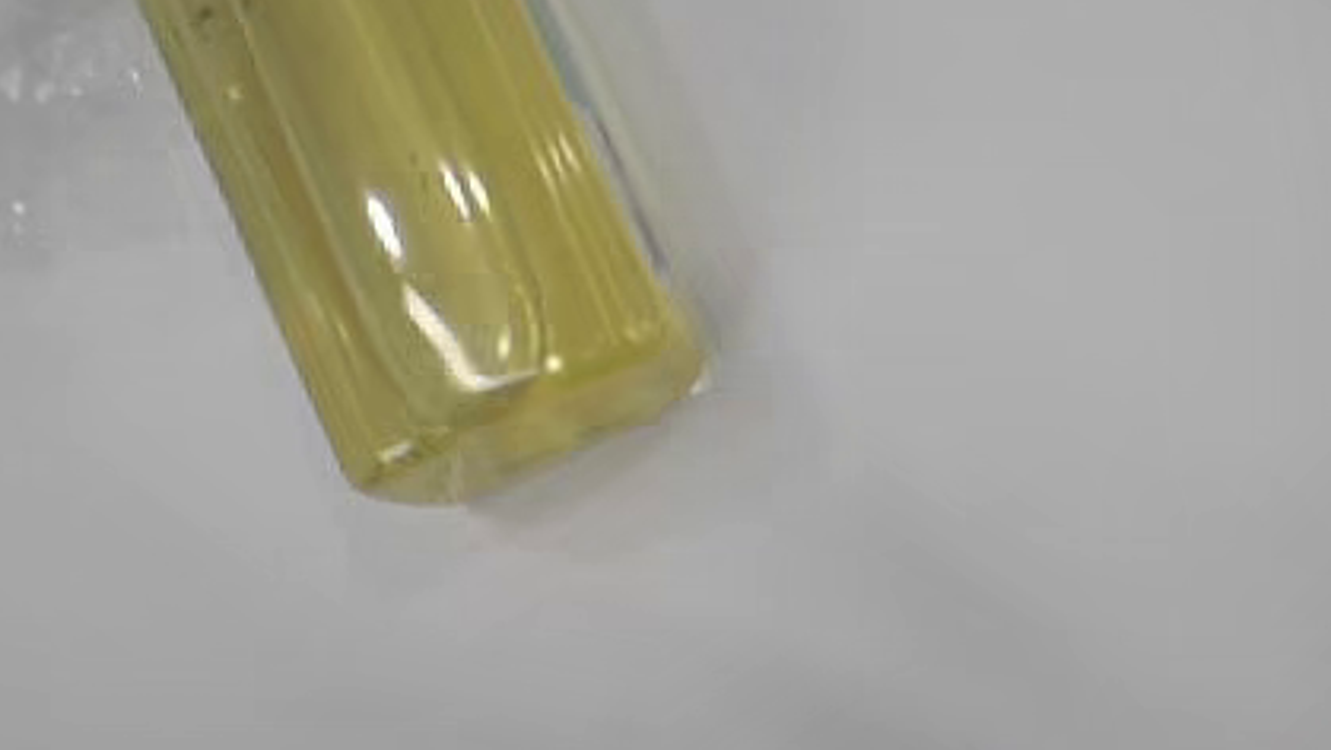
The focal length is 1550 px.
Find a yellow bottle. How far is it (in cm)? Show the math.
Position in the image: (481, 316)
Endpoints: (219, 180), (542, 37)
Apparent span = √((542 - 219)² + (180 - 37)²) = 353 px
Actual span ≈ 5.7 cm
Depth = focal length × actual span / apparent span = 1550 × 5.7 / 353 = 25.0 cm
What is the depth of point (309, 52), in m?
0.25
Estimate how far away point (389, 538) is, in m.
0.30
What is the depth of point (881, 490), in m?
0.29
